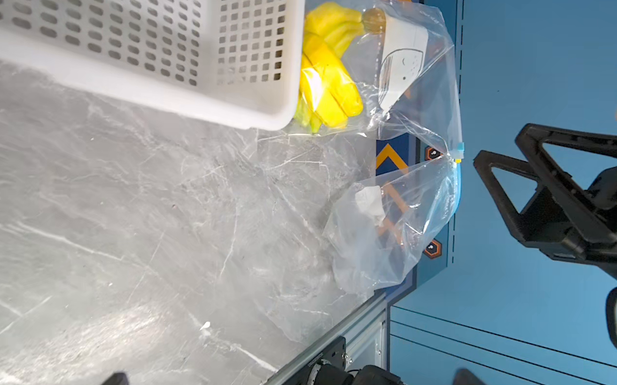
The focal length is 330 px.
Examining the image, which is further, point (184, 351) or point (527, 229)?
point (184, 351)

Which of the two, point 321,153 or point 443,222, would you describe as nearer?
point 321,153

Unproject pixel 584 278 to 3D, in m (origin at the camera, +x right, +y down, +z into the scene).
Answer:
(0.488, 0.144, 0.599)

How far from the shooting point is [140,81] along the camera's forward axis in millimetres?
199

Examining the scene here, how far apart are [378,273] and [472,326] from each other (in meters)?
0.340

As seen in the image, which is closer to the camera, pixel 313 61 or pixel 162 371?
pixel 162 371

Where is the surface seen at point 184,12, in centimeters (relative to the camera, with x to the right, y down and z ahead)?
(-12.7, -17.2, 33.5)

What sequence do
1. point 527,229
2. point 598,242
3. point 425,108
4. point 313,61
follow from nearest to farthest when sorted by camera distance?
point 598,242 < point 527,229 < point 313,61 < point 425,108

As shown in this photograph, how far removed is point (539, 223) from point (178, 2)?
1.294ft

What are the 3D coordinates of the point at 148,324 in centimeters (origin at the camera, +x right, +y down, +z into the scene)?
(-16.1, 12.5, 31.8)

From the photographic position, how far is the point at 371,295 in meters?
0.747

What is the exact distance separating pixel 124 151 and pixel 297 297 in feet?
1.094

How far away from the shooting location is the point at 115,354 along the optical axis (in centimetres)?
29.4

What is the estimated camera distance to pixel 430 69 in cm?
49.8

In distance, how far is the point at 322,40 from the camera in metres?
0.408

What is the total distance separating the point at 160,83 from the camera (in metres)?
0.212

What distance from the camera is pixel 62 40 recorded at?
0.250 metres

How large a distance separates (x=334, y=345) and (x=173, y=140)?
46.9cm

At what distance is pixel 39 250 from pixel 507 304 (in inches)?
30.03

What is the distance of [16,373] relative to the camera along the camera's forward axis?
0.234m

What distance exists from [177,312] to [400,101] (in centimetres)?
40.7

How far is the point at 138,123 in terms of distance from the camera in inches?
11.94

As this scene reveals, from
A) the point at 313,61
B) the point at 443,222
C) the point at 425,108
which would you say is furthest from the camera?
the point at 443,222
